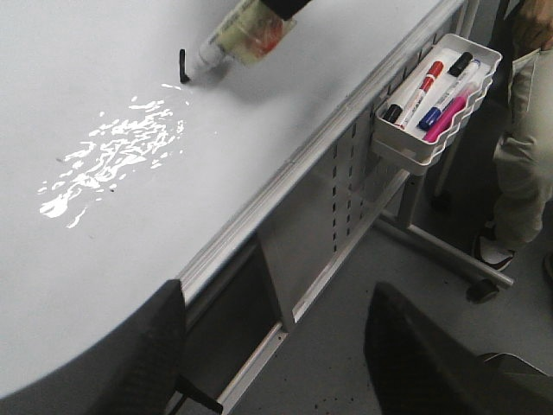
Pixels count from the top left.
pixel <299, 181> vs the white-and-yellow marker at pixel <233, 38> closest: white-and-yellow marker at pixel <233, 38>
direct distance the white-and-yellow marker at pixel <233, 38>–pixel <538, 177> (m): 0.710
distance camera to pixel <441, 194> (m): 1.241
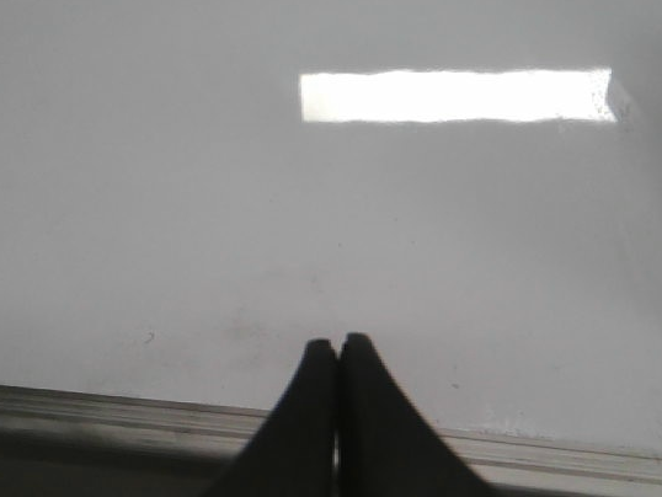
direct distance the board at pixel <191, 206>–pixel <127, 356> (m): 0.069
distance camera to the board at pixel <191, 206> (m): 0.271
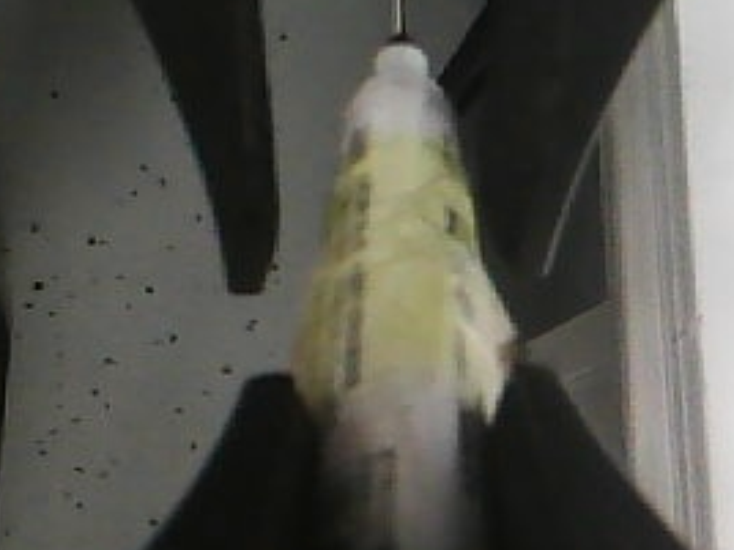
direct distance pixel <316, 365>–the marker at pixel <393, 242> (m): 0.017
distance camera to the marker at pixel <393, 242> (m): 0.128
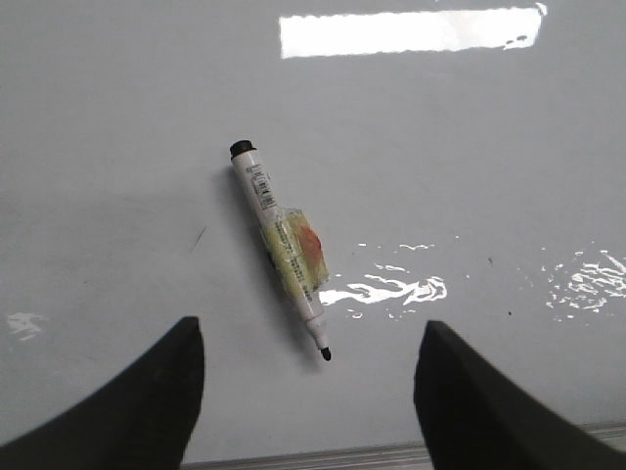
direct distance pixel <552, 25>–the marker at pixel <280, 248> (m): 0.233
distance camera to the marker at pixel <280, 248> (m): 0.263
